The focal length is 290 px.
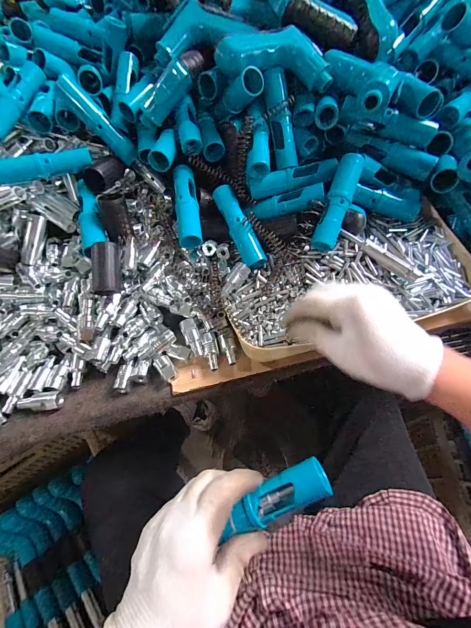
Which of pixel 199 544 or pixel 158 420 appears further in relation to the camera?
pixel 158 420

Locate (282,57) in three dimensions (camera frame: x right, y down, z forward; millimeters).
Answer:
(59, -326, 373)

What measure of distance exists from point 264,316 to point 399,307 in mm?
152

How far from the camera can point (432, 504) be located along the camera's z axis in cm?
40.3

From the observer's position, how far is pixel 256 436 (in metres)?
0.915

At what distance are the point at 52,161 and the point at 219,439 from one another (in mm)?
824

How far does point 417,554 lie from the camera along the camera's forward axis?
1.213 ft

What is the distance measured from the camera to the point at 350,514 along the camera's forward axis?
16.46 inches

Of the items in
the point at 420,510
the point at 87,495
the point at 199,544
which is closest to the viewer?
the point at 199,544

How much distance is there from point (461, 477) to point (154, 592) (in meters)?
0.690

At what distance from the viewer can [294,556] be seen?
37.7 cm

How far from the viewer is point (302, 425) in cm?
87.2

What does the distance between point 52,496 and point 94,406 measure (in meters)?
0.506

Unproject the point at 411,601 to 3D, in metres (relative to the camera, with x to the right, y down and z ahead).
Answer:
(0.203, 0.332, 0.338)

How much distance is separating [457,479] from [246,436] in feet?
1.740

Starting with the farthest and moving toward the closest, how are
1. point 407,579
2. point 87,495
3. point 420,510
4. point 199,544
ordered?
point 87,495 > point 420,510 > point 407,579 > point 199,544

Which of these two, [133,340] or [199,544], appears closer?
[199,544]

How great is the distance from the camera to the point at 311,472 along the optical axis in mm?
235

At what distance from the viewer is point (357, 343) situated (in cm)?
23.9

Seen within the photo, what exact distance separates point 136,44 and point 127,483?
35.04 inches

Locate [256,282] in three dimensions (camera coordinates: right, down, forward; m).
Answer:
(0.027, -0.042, 0.388)

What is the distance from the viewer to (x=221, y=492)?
0.743ft

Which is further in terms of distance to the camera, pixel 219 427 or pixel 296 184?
pixel 219 427
